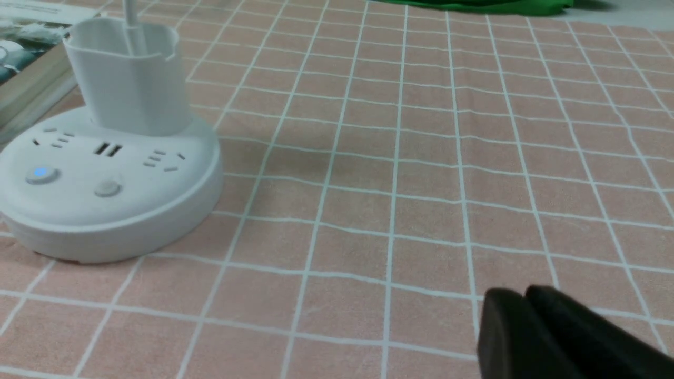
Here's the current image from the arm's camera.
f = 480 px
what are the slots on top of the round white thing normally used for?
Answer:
plugging things in
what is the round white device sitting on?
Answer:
it's sitting on a pinkish surface with a grid of pale lines.
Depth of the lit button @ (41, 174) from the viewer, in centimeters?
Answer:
28.0 centimetres
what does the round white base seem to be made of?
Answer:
plastic
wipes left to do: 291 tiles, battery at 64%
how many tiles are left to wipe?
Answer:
291 tiles
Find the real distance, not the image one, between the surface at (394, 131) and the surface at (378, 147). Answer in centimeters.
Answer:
2.6 centimetres
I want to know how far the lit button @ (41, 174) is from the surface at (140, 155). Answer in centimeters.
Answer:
5.5 centimetres
